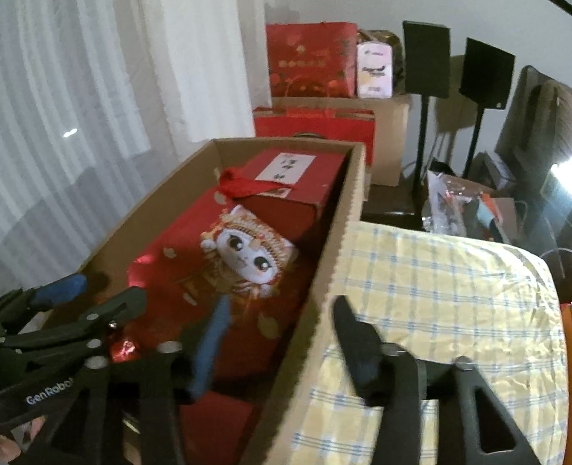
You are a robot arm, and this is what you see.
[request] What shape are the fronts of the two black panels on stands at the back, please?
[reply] Roughly rectangular
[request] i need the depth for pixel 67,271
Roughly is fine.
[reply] 14 inches
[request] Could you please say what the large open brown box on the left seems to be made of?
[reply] Cardboard
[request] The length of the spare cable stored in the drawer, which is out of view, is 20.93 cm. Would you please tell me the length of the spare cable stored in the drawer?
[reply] 20.93 cm
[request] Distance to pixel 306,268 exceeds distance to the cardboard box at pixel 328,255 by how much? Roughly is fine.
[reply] 4 inches
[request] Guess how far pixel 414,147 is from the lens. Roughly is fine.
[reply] 37 inches
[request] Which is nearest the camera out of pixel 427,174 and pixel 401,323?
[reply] pixel 401,323
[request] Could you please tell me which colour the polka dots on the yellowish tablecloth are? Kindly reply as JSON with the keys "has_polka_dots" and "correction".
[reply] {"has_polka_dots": false, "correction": "The yellowish cloth has a checked pattern, not polka dots."}
